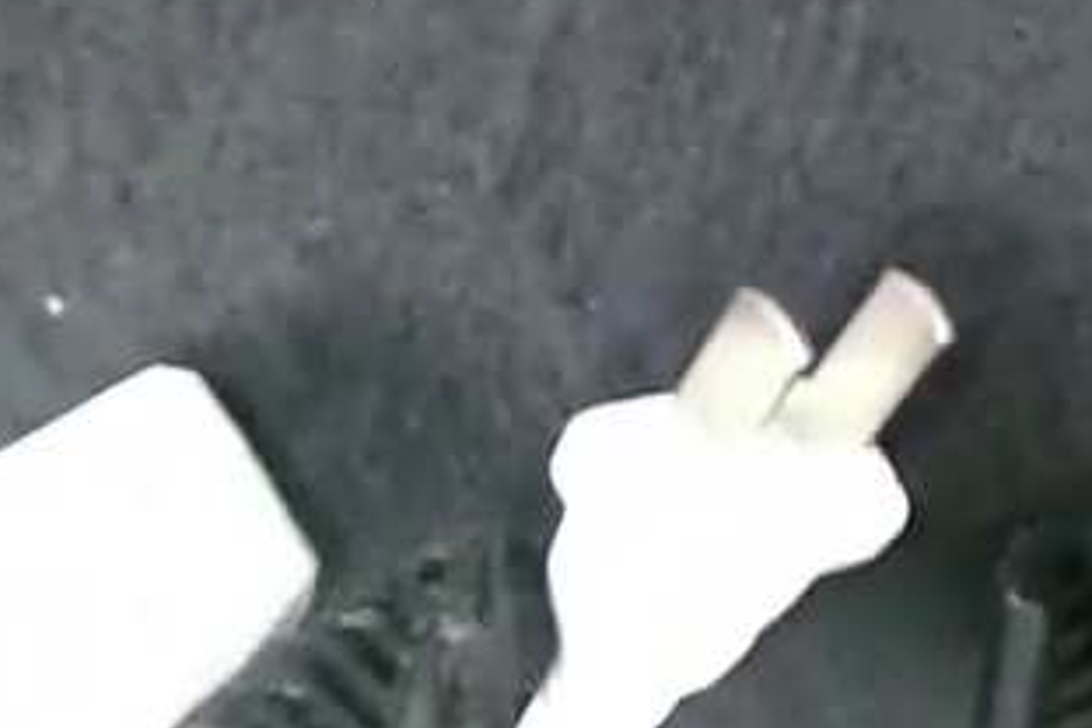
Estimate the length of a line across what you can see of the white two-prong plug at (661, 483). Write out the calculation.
Actual size: about 2.0 cm
Opposite edges: (592, 407), (780, 614)
Apparent size = sqrt((780 - 592)^2 + (614 - 407)^2) = 280 px
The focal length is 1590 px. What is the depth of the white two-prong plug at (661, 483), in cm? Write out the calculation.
Distance = focal length * actual size / apparent size = 1590 * 2.0 / 280 = 11.4 cm
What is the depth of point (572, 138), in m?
0.106
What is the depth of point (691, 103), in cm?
10.5
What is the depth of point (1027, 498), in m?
0.118
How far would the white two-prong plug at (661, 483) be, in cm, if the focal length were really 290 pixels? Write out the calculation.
Distance = focal length * actual size / apparent size = 290 * 2.0 / 280 = 2.1 cm
